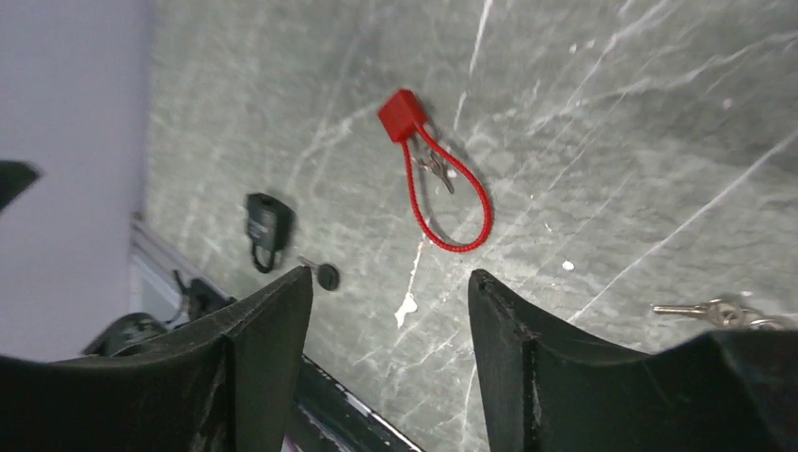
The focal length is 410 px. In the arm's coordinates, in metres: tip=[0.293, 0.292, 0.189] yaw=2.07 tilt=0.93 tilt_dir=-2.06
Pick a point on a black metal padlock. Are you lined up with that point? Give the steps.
Black metal padlock: pixel (270, 220)
Going straight down, the gripper lands at: (547, 222)
Gap right in the image ~ -0.279 m
Gap up in the image ~ -0.018 m
Image right, in the arm's axes = (cos(yaw), sin(yaw)) = (cos(2.07), sin(2.07)) = (-0.479, 0.878)
Image up, in the arm's axes = (-sin(yaw), cos(yaw)) = (-0.878, -0.479)
Move = gap right * image right + gap up * image up = -0.279 * (-0.479, 0.878) + (-0.018) * (-0.878, -0.479) = (0.149, -0.236) m
Goal = tip + move = (0.293, 0.292) + (0.149, -0.236) = (0.442, 0.056) m
Length of the move = sqrt(0.149**2 + (-0.236)**2) = 0.279 m
Lined up (within 0.02 m)? 0.279 >= 0.02, so no
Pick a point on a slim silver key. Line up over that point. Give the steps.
Slim silver key: pixel (719, 311)
Going straight down, the gripper lands at: (547, 222)
Gap right in the image ~ 0.103 m
Gap up in the image ~ -0.045 m
Image right, in the arm's axes = (cos(yaw), sin(yaw)) = (cos(2.07), sin(2.07)) = (-0.479, 0.878)
Image up, in the arm's axes = (-sin(yaw), cos(yaw)) = (-0.878, -0.479)
Move = gap right * image right + gap up * image up = 0.103 * (-0.479, 0.878) + (-0.045) * (-0.878, -0.479) = (-0.010, 0.112) m
Goal = tip + move = (0.293, 0.292) + (-0.010, 0.112) = (0.283, 0.404) m
Length of the move = sqrt((-0.010)**2 + 0.112**2) = 0.112 m
Lined up before the move (within 0.02 m)? 0.112 >= 0.02, so no
